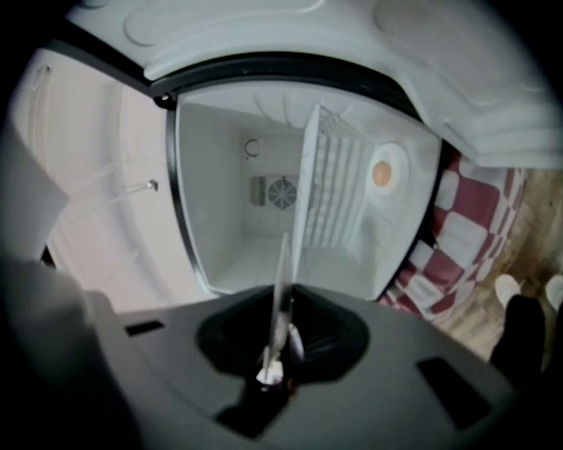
The estimated depth of the spot at pixel (262,106) from the camera is 6.5 in.
The spot at pixel (201,177) lies at a distance from the spot at pixel (221,214) of about 4.3 in.
The depth gap between the spot at pixel (372,133) and the farther spot at pixel (346,143) is 3.7 in.
The camera is separated from the spot at pixel (201,177) by 8.0 in.
Between the spot at pixel (181,197) and the spot at pixel (317,243), the one that comes first in depth is the spot at pixel (181,197).
The spot at pixel (372,133) lies at a distance from the spot at pixel (262,106) of about 8.7 in.
In the real scene, the spot at pixel (317,243) and the spot at pixel (181,197) are separated by 15.8 in, point to point.
Judging by eye, the spot at pixel (221,214) is 11.6 in from the camera.
